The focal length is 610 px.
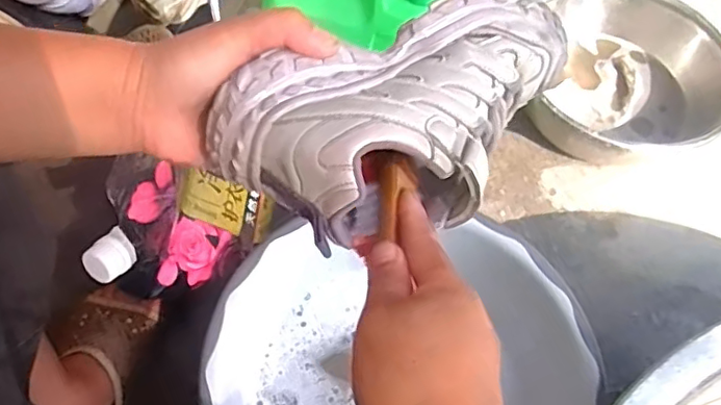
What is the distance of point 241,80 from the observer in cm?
31.1

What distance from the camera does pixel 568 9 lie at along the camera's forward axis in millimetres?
892

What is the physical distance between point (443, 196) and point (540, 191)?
49.1 centimetres

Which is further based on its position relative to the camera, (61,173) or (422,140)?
(61,173)

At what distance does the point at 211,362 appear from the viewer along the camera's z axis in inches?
20.80

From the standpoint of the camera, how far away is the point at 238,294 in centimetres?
65.5

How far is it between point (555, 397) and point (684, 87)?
1.643 ft

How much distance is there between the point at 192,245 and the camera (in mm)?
586

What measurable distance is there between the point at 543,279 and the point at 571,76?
410 mm

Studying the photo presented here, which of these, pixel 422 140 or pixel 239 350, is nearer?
pixel 422 140

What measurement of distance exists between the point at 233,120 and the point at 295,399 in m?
0.40

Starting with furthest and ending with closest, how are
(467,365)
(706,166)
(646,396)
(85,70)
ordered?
1. (706,166)
2. (646,396)
3. (85,70)
4. (467,365)

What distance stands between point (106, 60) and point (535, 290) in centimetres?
45.4

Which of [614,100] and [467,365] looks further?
[614,100]

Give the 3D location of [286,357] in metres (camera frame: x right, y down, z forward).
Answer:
(-0.079, 0.166, 0.646)

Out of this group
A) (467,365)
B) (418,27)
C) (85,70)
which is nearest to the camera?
(467,365)

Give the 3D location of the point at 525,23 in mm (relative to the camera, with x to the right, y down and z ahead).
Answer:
(102, -110, 379)

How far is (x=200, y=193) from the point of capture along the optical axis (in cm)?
60.6

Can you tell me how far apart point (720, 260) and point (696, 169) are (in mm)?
134

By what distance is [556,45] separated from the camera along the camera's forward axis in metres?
0.39

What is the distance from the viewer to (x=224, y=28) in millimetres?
317

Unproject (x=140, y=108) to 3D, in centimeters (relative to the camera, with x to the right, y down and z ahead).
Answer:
(-11.9, -5.1, 32.3)

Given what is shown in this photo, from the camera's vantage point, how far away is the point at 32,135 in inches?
12.00
